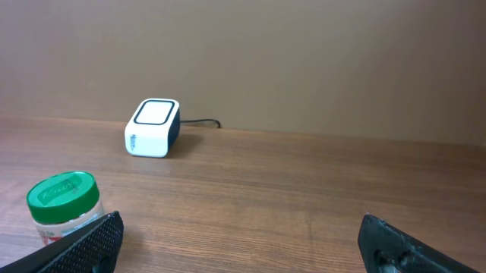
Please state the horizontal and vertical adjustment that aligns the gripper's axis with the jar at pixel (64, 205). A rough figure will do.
Left 7 inches, then down 4 inches

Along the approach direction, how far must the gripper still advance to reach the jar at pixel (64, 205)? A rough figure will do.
Approx. 5 inches

